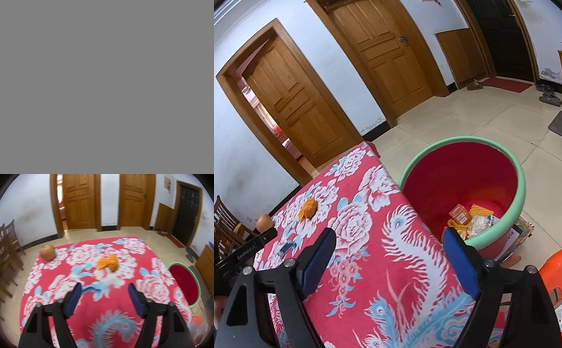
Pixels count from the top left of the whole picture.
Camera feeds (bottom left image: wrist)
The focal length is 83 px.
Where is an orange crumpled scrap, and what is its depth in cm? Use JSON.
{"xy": [108, 263], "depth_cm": 25.3}
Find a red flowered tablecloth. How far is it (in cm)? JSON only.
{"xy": [120, 307], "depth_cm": 17.1}
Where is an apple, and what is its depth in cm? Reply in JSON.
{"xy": [48, 253], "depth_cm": 25.9}
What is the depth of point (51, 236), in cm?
148.3
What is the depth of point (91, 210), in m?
1.552
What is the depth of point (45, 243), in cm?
146.5
